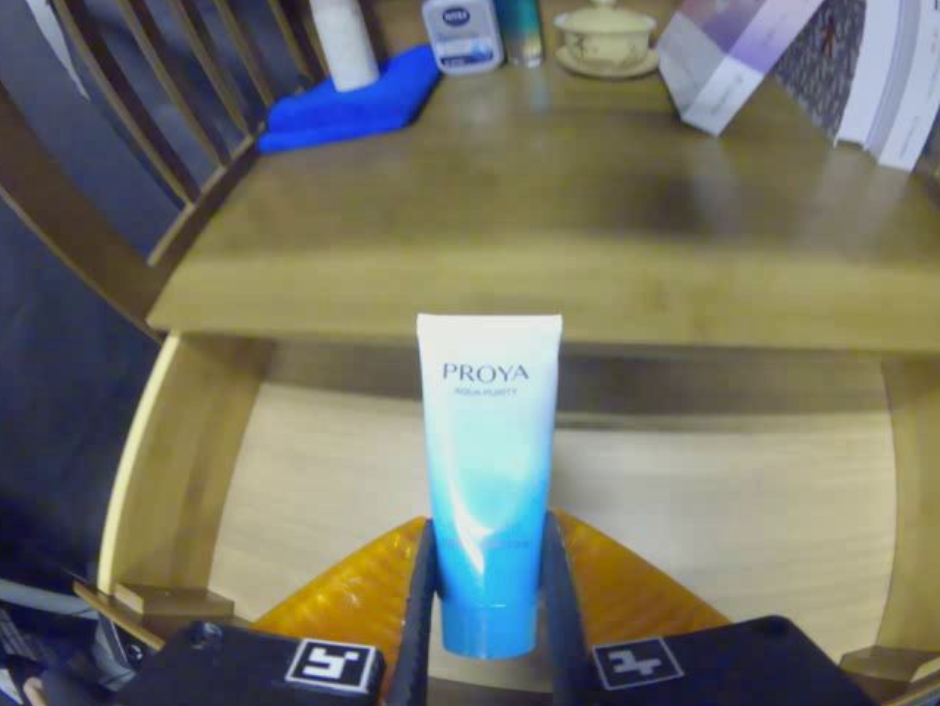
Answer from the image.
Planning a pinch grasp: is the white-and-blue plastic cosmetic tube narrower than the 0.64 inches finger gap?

no

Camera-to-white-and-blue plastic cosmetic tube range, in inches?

4.8

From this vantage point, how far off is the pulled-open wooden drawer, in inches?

9.7

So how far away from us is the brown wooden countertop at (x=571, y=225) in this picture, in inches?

9.1

